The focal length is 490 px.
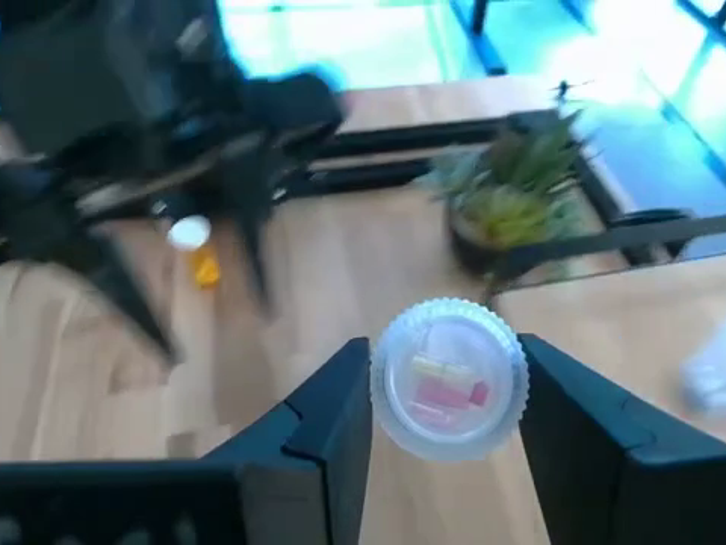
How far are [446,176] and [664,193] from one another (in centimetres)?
170.0

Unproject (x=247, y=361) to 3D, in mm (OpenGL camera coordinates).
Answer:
(-88, -68, -385)

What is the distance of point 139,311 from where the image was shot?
237 millimetres

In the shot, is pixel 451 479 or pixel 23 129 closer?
pixel 23 129

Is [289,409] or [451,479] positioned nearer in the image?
[289,409]

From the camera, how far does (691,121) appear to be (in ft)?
6.569

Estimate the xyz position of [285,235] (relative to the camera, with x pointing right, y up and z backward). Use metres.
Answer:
(-0.071, 0.034, -0.463)

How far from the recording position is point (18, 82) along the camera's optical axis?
0.563ft

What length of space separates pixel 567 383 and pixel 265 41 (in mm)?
2614

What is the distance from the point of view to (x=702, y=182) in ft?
5.767

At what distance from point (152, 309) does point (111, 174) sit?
66 mm

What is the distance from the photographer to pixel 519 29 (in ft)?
8.137

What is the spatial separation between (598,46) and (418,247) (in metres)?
2.518

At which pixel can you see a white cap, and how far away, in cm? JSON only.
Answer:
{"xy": [189, 232], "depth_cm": 40.2}

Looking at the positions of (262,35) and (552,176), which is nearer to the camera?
(552,176)

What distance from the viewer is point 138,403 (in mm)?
364

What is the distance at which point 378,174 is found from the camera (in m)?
0.497

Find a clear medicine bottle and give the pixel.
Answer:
(445, 377)

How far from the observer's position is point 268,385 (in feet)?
1.221
